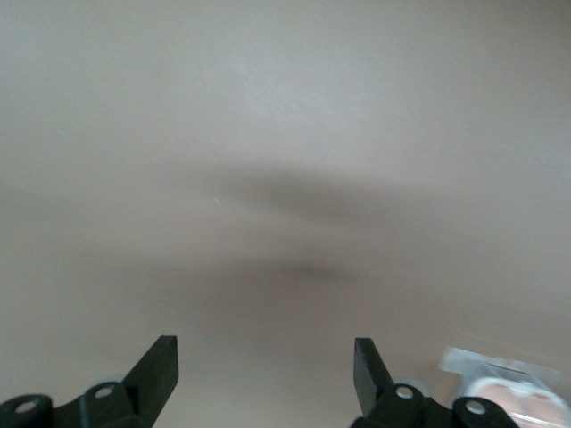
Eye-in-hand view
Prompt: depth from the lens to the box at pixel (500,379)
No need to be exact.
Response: 37 centimeters

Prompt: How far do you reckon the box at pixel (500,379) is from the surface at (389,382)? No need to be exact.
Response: 34 centimeters

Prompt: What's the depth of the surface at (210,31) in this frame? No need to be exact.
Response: 32 centimeters

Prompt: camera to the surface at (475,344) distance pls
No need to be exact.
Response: 39 centimeters

